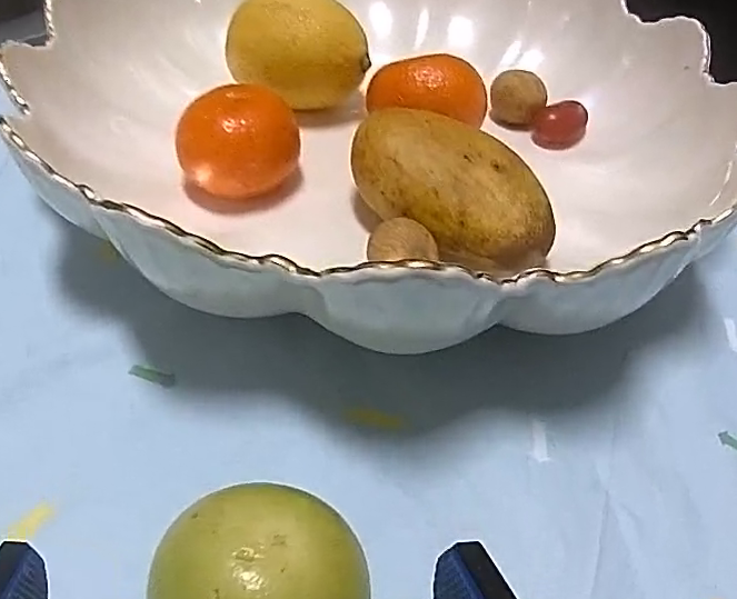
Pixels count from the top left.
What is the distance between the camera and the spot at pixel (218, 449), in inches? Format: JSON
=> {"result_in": 7.1}
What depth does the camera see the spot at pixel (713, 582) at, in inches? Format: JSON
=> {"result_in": 6.3}
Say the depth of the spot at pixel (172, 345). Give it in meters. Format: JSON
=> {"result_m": 0.205}
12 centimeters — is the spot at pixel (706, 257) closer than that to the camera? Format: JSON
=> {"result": false}
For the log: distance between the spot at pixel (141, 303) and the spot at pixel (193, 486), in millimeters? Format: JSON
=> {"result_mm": 73}
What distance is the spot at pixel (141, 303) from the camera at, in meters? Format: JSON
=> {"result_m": 0.216}
